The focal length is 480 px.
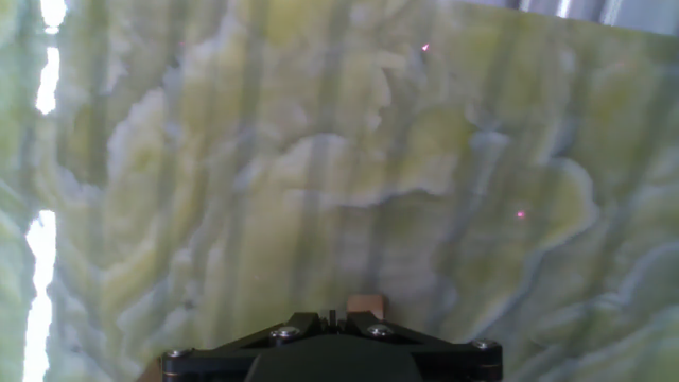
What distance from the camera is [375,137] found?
248 mm

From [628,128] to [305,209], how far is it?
0.169 m

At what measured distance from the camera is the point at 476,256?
26.2 centimetres

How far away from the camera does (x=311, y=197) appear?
0.260 metres

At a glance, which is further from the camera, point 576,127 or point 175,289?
point 175,289

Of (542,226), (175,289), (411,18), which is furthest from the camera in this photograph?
(175,289)

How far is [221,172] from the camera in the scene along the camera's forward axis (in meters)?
0.260

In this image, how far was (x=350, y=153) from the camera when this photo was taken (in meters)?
0.251

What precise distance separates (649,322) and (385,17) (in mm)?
217

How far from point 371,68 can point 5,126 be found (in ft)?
0.659

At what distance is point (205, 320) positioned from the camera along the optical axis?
0.285 m

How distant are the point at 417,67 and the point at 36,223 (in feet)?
0.755

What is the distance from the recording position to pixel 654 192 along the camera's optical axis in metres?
0.245

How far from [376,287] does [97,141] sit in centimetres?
17.2

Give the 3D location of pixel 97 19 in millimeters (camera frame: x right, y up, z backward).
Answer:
(-123, 84, -242)

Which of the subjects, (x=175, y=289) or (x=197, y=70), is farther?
(x=175, y=289)

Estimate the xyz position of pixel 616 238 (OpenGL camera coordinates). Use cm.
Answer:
(14.4, -2.7, -25.3)

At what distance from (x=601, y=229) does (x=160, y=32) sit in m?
0.248

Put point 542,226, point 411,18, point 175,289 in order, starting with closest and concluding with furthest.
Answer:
point 411,18
point 542,226
point 175,289

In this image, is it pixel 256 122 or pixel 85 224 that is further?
pixel 85 224

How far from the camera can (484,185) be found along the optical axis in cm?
25.1

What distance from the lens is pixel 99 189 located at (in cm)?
26.7

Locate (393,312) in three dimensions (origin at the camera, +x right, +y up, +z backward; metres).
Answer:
(0.029, -0.072, -0.274)
